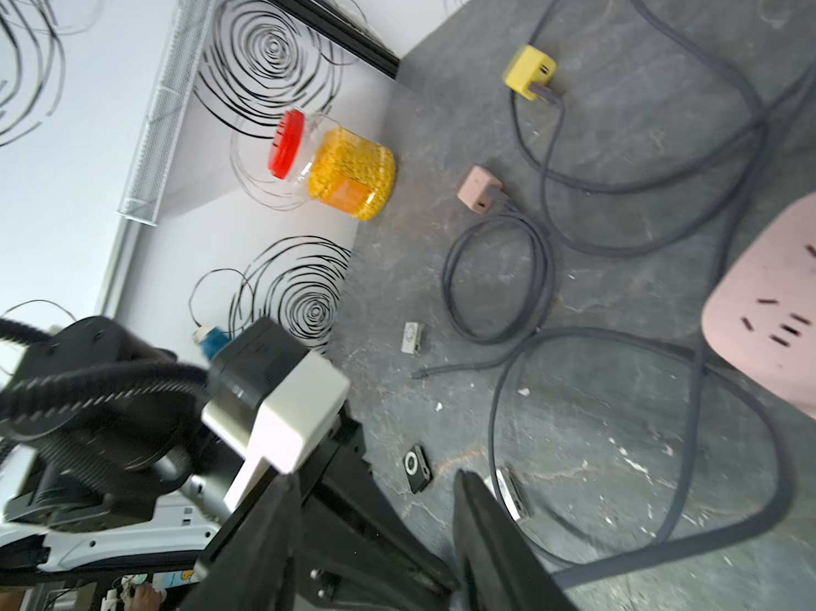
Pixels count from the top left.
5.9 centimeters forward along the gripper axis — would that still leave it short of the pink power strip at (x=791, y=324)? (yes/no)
yes
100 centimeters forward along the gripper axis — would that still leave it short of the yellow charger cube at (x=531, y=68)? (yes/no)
no
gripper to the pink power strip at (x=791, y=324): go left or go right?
That's right.
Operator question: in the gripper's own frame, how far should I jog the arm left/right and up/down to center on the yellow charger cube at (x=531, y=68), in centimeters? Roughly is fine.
You'd move 16 centimeters right and 10 centimeters up.
